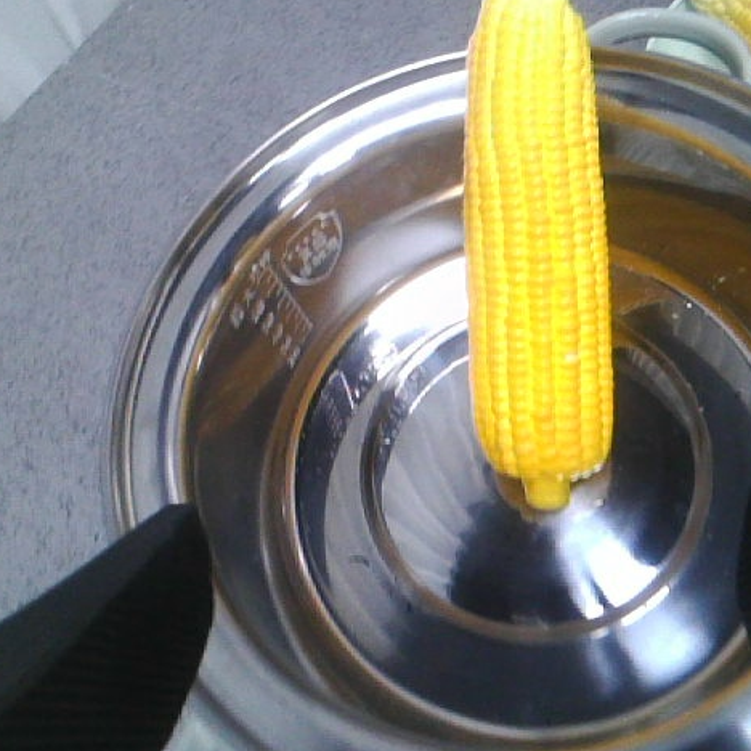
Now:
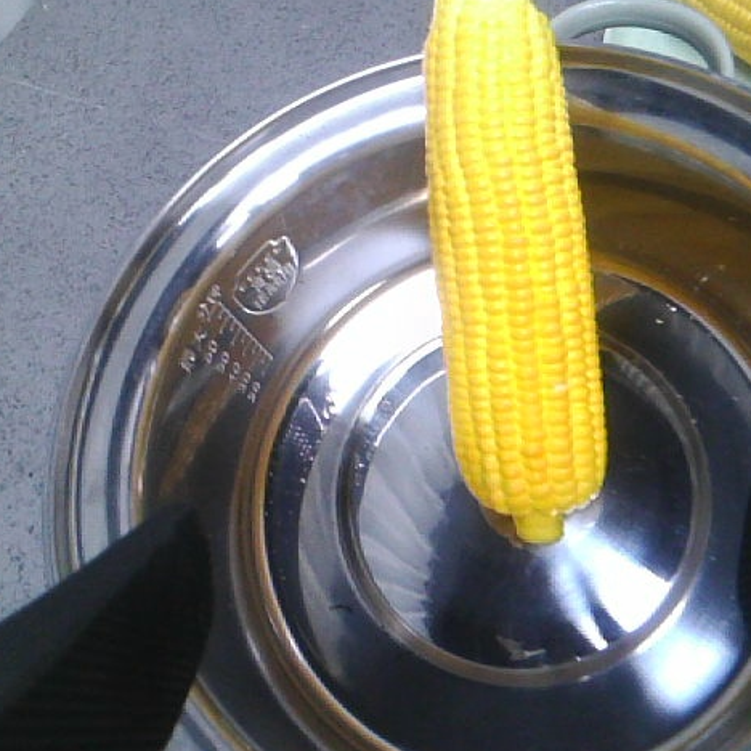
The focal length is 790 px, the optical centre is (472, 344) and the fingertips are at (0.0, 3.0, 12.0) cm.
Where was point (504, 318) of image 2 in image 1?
[524, 290]
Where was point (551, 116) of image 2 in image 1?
[579, 107]
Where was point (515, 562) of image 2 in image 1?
[523, 527]
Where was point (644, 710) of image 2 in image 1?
[634, 671]
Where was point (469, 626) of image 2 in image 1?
[476, 584]
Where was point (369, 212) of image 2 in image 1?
[411, 196]
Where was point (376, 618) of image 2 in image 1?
[390, 571]
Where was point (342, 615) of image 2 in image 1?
[359, 567]
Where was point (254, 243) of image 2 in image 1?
[304, 215]
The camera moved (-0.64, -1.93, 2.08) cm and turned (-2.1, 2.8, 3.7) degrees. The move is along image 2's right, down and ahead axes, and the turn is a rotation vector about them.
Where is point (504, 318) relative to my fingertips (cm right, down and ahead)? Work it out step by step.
Same point in image 1: (524, 290)
Lens distortion: small
Corrected for the turn = (524, 290) rotated by (2.1, -2.8, -3.7) degrees = (481, 259)
Parallax in y = 259 - 318 = -59 px
Pixels from centre = 259 - 344 = -85 px
Depth = (focal length * move down - pixels from centre * move ahead) / parallax = (790 * (-1.93) - (-85) * 2.08) / (-59) = (-1524.7 - (-176.8)) / (-59) = -1347.9 / (-59) = 22.8 cm
Right of the camera = (x - centre x) * depth / focal length = (504 - 472) * 22.8 / 790 = 0.9 cm
Down from the camera = (y - centre y) * depth / focal length = (318 - 344) * 22.8 / 790 = -0.8 cm
Offset = (right, down, depth) - fingertips = (0.9, -0.8, 22.8) - (0.0, 3.0, 12.0) = (0.9, -3.8, 10.8) cm
If I closed now, would that point be between the fingertips? no
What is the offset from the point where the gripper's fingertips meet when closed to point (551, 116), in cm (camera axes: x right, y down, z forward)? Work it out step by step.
Same point in image 1: (579, 107)
Lens distortion: small
Corrected for the turn = (579, 107) rotated by (2.1, -2.8, -3.7) degrees = (524, 71)
Parallax in y = 71 - 116 = -45 px
Pixels from centre = 71 - 344 = -273 px
Depth = (focal length * move down - pixels from centre * move ahead) / parallax = (790 * (-1.93) - (-273) * 2.08) / (-45) = (-1524.7 - (-567.84)) / (-45) = -956.86 / (-45) = 21.3 cm
Right of the camera = (x - centre x) * depth / focal length = (551 - 472) * 21.3 / 790 = 2.1 cm
Down from the camera = (y - centre y) * depth / focal length = (116 - 344) * 21.3 / 790 = -6.1 cm
Offset = (right, down, depth) - fingertips = (2.1, -6.1, 21.3) - (0.0, 3.0, 12.0) = (2.1, -9.1, 9.3) cm
If I closed now, would that point be between the fingertips? no
